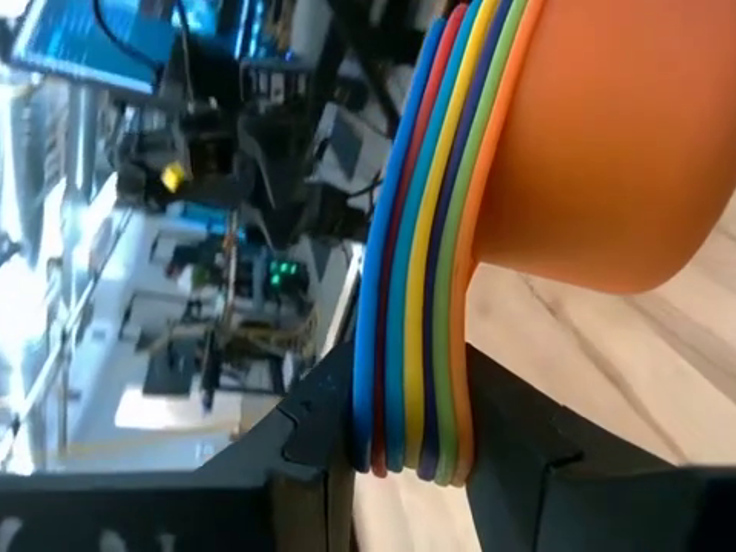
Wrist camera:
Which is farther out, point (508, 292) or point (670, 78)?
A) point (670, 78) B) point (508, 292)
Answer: B
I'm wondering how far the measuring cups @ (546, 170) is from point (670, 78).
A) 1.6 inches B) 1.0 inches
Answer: B
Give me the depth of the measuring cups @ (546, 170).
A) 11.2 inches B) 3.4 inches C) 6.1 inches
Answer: B
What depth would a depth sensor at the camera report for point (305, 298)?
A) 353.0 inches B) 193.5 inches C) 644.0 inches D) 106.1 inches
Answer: B
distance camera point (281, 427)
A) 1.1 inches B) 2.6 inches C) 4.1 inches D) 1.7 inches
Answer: B
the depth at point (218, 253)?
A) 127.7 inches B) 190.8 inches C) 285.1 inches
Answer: B
